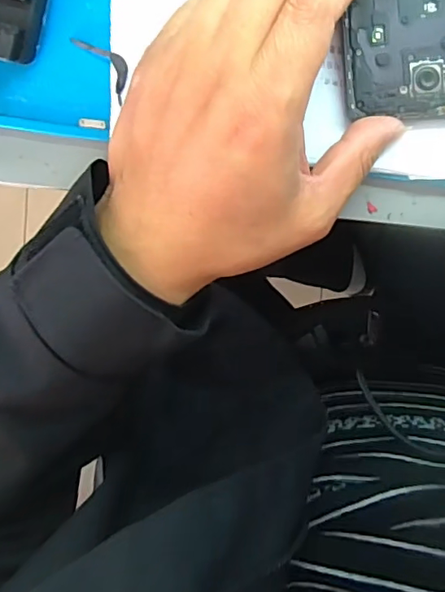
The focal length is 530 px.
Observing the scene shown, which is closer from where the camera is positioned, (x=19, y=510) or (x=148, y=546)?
(x=148, y=546)

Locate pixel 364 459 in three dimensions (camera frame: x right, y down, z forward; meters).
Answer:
(0.083, 0.088, 0.328)

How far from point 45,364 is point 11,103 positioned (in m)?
0.12

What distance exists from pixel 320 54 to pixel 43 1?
0.433 feet

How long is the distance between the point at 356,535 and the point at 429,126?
0.663ft

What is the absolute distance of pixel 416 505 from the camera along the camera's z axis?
29.3cm

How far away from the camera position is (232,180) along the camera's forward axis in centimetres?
18.9

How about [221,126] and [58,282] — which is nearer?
[221,126]

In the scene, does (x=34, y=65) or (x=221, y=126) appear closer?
(x=221, y=126)

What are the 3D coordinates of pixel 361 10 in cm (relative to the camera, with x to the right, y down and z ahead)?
(6.0, -12.4, 20.3)

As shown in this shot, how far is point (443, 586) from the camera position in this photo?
0.27 meters

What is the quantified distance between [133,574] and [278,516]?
0.217 feet

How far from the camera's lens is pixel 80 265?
0.695 feet

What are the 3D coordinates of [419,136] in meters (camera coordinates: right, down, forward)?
(0.087, -0.071, 0.218)

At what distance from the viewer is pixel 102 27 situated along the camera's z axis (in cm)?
22.6

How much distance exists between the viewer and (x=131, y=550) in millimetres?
216

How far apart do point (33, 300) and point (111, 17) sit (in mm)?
127

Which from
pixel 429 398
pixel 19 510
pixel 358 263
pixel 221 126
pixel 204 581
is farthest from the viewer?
pixel 358 263

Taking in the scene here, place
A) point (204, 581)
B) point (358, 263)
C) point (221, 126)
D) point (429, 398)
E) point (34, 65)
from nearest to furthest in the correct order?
point (221, 126) < point (204, 581) < point (34, 65) < point (429, 398) < point (358, 263)

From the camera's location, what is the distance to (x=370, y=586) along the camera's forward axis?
10.85 inches

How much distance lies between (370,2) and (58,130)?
155 mm

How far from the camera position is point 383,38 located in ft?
0.68

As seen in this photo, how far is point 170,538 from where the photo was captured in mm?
220
